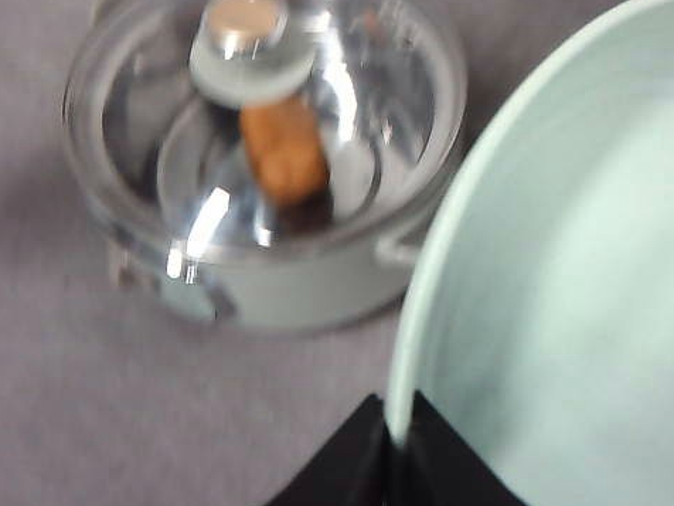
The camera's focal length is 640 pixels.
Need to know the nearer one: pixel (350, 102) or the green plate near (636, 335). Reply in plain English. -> The green plate near (636, 335).
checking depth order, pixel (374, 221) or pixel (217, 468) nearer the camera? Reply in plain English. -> Should be pixel (374, 221).
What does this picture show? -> A blurry close-up shows a pale green dish beside a small pot with a clear lid, with dark gripper fingers at the bottom edge.
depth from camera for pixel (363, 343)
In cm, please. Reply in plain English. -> Roughly 45.9 cm.
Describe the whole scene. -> A pot with a transparent lid sits on a grey surface, and an orange-brown object is visible through or on the lid. A large pale green round dish fills the right side. Dark gripper fingers reach in from the bottom, at the rim of the dish.
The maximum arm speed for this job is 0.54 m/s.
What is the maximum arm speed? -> The maximum arm speed is 0.54 m/s.
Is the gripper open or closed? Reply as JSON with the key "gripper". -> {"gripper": "closed"}
